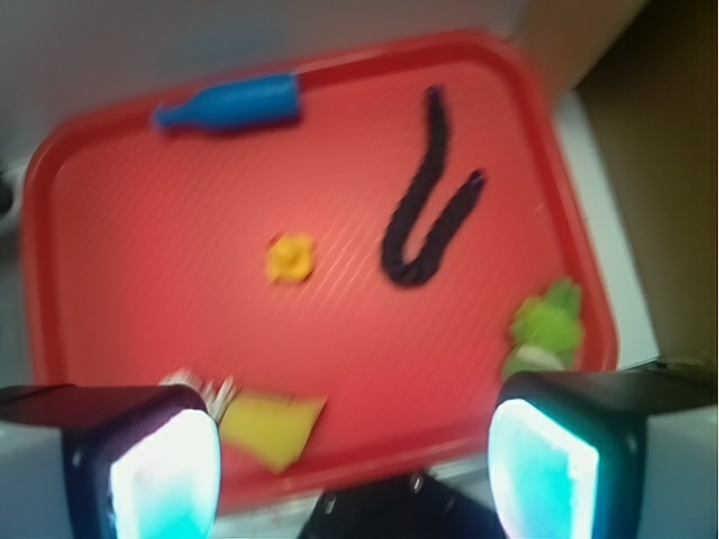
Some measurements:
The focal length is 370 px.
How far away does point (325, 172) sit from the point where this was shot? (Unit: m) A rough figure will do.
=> 0.28m
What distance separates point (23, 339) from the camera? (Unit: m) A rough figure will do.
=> 0.27m
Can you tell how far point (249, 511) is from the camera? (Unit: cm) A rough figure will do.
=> 25cm
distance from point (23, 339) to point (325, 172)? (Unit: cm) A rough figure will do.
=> 27cm
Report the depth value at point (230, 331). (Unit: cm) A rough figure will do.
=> 26cm
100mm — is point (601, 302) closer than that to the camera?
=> no
